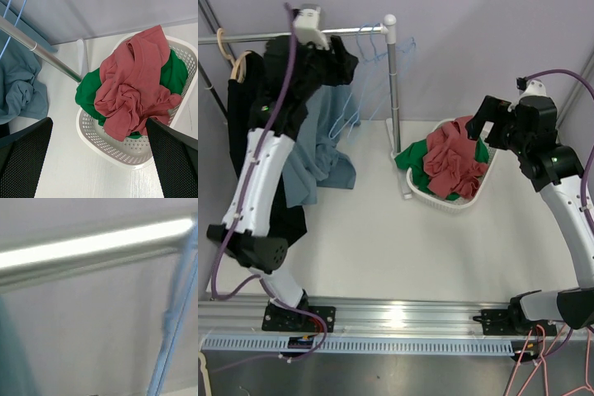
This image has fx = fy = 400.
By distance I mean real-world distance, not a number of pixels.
[request] Pixel (50,201) from pixel (183,198), distance?
[reply] 14.3 cm
[request] Pixel (34,220) from the rack rail at pixel (50,255), distance?
[reply] 28.5 cm
[request] Pixel (132,294) from pixel (148,314), distance?
[reply] 5.2 cm
[request] Pixel (99,256) from pixel (6,365), distance?
[reply] 33.0 cm
[request] The rack rail at pixel (50,255) vs pixel (6,365): is the first one farther from the camera?
[reply] no
[request] Which sits in front relative to the camera, pixel (34,220) or pixel (99,256)?
[reply] pixel (99,256)
[request] Camera distance of pixel (50,201)?
[reply] 42.6 cm
[request] What depth does the camera see pixel (148,314) at?
[reply] 57.7 cm
